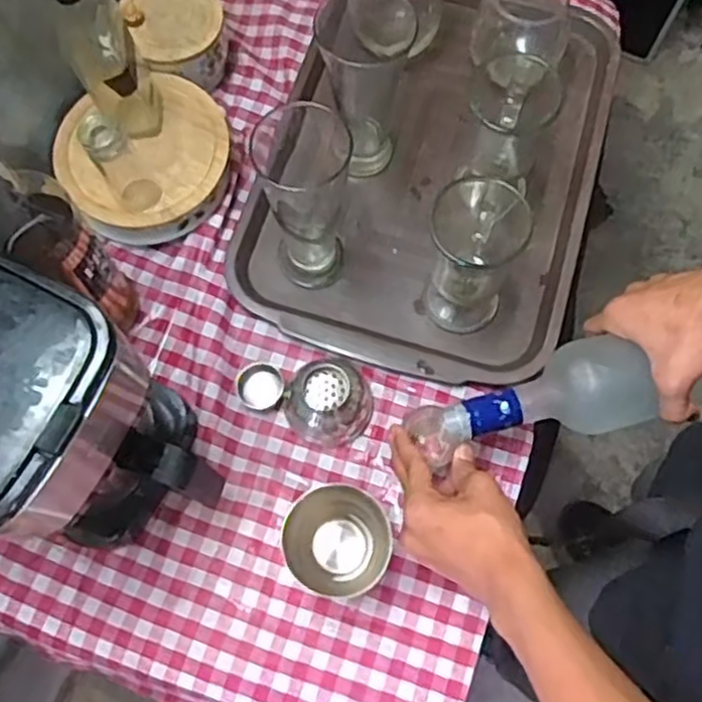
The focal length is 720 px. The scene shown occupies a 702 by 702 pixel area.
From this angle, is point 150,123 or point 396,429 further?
point 150,123

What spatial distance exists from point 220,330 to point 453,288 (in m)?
0.205

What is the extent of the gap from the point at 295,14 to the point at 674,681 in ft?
2.177

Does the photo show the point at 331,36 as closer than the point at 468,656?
No

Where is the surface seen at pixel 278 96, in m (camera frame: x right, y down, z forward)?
(-0.073, -0.255, 0.708)

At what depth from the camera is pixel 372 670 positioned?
1.837ft

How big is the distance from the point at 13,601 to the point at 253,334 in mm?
280

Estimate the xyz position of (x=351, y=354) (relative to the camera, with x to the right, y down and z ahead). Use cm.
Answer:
(0.0, 0.2, 62.2)

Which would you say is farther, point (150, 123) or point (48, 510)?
point (150, 123)

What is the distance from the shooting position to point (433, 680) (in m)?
0.561

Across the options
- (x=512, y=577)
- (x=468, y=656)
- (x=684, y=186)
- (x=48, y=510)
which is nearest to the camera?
(x=512, y=577)

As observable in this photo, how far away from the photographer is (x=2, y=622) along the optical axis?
58.0 centimetres

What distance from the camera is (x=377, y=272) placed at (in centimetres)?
65.2

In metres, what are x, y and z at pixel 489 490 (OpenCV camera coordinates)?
(0.095, 0.095, 0.496)

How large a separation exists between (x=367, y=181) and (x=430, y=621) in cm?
38.9

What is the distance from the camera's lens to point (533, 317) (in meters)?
0.637

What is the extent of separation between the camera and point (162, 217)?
622 millimetres

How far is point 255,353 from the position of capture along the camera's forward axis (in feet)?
2.083

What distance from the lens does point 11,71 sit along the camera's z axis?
0.570 meters

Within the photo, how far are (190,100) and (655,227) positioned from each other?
105.7 centimetres

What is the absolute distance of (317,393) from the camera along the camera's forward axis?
0.580 m

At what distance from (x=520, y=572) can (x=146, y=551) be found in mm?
300

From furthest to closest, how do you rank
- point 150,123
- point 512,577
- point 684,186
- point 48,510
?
1. point 684,186
2. point 150,123
3. point 48,510
4. point 512,577
